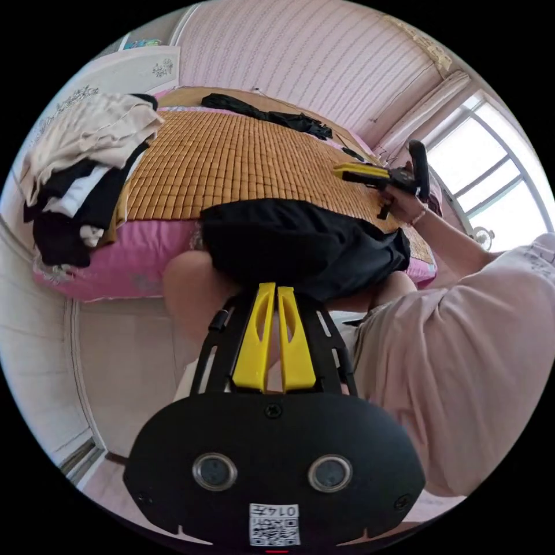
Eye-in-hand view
Q1. Is point (187,240) farther from the camera than point (219,199)?
A1. no

Q2. How far away does point (230,402) sit from the point where this was shot (inches)? Number only.
A2. 1.8

Q3. How distant is point (219,199) from point (191,204) (inches)? Number only.
A3. 3.3

